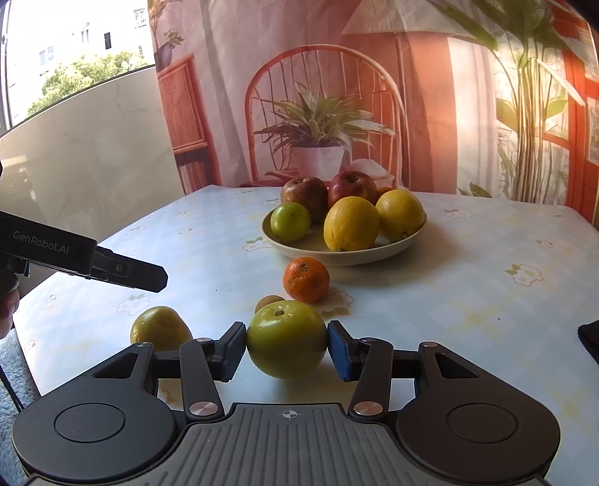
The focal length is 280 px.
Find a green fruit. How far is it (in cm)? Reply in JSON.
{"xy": [159, 326], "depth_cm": 16.8}
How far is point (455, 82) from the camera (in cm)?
39.6
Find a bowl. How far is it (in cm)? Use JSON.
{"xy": [375, 254], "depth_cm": 24.1}
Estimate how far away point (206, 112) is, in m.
0.701
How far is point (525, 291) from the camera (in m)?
0.183
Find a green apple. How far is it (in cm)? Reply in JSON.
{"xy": [288, 331], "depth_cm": 12.5}
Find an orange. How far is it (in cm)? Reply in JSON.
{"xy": [306, 279], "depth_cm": 21.8}
